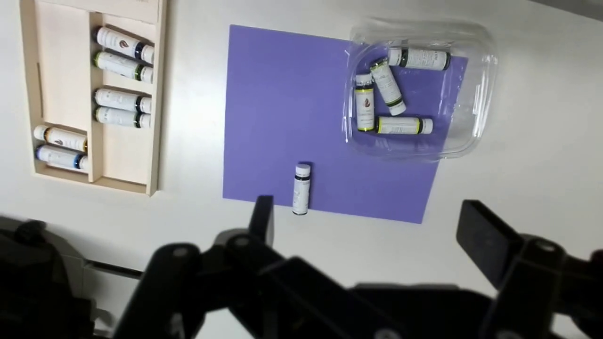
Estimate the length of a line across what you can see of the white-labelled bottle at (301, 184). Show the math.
Real span ≈ 8.5 cm
Opposite edges: (299, 215), (303, 163)
Span in pixels = √((303 − 299)² + (215 − 163)²) = 52 px
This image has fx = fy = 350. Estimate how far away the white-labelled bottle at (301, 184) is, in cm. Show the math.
Depth = focal length × real span / span in pixels = 350 × 8.5 / 52 = 57.2 cm
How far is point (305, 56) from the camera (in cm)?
48.0
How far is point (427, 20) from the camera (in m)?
0.463
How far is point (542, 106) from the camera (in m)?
0.502
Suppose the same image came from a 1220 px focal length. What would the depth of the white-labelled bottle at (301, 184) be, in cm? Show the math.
Depth = focal length × real span / span in pixels = 1220 × 8.5 / 52 = 199.4 cm
